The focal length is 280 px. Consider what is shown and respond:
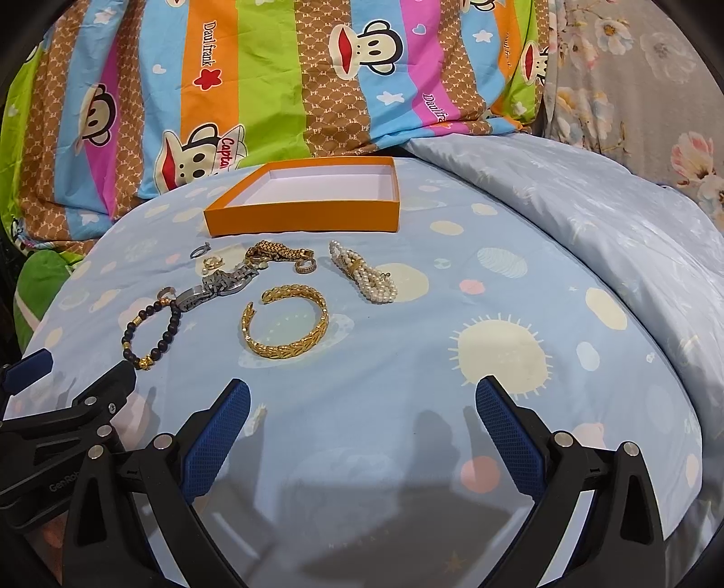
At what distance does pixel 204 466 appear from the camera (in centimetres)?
6.6

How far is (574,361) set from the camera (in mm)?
145

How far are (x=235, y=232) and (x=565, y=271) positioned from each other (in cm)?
33.6

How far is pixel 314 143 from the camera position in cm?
50.8

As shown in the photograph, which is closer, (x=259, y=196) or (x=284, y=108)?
(x=259, y=196)

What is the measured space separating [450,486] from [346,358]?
8.8 cm

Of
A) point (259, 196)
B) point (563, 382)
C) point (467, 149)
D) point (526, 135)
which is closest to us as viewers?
point (563, 382)

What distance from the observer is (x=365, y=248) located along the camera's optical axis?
0.781ft

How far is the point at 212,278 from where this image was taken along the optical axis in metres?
0.195

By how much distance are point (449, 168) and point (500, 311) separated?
1.114 ft

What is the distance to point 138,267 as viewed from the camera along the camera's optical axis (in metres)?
0.239

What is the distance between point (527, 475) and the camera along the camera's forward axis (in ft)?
0.205

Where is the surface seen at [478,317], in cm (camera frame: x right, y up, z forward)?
(7.6, -0.9, 17.7)

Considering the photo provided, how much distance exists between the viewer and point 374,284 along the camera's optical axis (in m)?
0.200

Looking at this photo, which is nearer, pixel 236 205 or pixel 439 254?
pixel 439 254

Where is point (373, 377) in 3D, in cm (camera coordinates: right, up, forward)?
(0.5, -3.9, 14.7)

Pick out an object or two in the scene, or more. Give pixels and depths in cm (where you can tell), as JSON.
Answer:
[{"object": "orange box", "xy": [302, 218], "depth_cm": 25.6}, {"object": "gold bangle", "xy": [285, 328]}, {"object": "blue planet-print bedsheet", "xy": [452, 398], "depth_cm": 13.6}, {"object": "pearl bracelet", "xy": [362, 271]}]

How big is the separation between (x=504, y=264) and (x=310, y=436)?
0.669 ft
